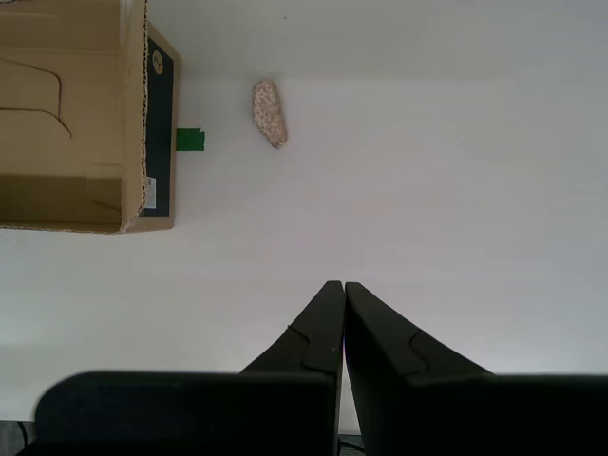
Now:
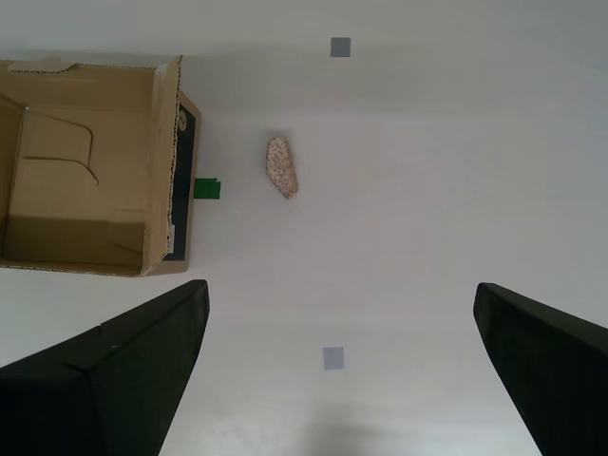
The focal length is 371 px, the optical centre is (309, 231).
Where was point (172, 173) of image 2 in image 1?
[144, 115]
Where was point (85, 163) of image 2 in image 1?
[55, 114]
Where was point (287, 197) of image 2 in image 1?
[276, 146]
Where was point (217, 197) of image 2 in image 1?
[201, 148]
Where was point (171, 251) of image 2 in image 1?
[153, 206]
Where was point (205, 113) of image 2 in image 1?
[187, 59]
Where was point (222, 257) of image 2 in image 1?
[209, 213]
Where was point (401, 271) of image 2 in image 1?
[397, 224]
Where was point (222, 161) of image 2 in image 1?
[205, 108]
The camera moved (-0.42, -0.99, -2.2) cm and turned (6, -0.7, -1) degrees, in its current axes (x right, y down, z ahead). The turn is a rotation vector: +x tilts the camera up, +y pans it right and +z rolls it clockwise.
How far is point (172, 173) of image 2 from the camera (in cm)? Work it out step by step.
Match in image 1: (144, 115)
Lens distortion: small
With the camera's turn undone = (144, 115) rotated by (-6, 0.7, 1) degrees = (155, 154)
Parallax in y = 154 - 173 = -19 px
Pixels from centre = 154 - 231 = -77 px
Depth = (focal length * move down - pixels from centre * move ahead) / parallax = (371 * (-0.99) - (-77) * (-2.2)) / (-19) = (-367.29 - 169.4) / (-19) = -536.69 / (-19) = 28.2 cm
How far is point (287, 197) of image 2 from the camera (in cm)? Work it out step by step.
Match in image 1: (276, 146)
Lens distortion: small
With the camera's turn undone = (276, 146) rotated by (-6, 0.7, 1) degrees = (282, 186)
Parallax in y = 186 - 197 = -11 px
Pixels from centre = 186 - 231 = -45 px
Depth = (focal length * move down - pixels from centre * move ahead) / parallax = (371 * (-0.99) - (-45) * (-2.2)) / (-11) = (-367.29 - 99) / (-11) = -466.29 / (-11) = 42.4 cm
